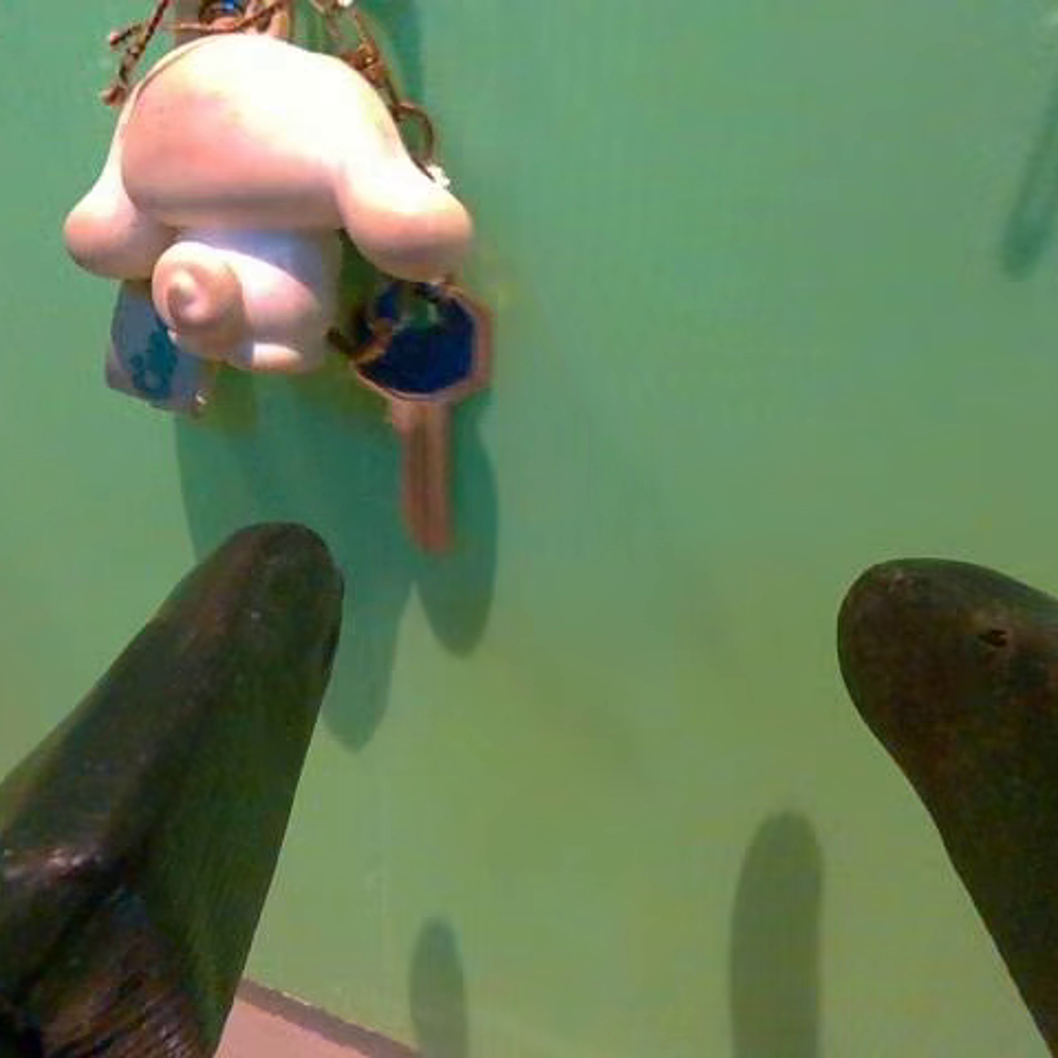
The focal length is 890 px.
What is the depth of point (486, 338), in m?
0.14
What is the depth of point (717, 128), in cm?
12.0
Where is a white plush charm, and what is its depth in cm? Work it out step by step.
Pixel: (256, 144)
Endpoints: (169, 330), (370, 86)
Span in the image = sqrt((370 - 169)^2 + (330 - 86)^2) = 316 px
True span ≈ 4.2 cm
Depth = focal length * true span / span in the image = 890 * 4.2 / 316 = 11.8 cm
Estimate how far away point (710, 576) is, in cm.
14.7
